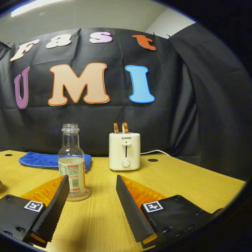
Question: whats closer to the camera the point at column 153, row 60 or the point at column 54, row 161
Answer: Comparing the point at column 153, row 60 and the point at column 54, row 161, the smaller distance from the camera belongs to the point at column 54, row 161.

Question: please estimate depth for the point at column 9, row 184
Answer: The point at column 9, row 184 appears at a camera distance of 5.7 inches.

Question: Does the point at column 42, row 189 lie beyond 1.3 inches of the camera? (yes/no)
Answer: yes

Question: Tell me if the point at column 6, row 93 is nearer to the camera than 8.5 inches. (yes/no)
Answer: no

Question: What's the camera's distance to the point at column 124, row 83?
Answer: The range from the camera to the point at column 124, row 83 is 24.8 inches.

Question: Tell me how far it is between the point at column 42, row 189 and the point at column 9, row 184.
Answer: distance from the point at column 42, row 189 to the point at column 9, row 184 is roughly 11.1 inches

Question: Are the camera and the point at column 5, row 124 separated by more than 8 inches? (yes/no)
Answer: yes

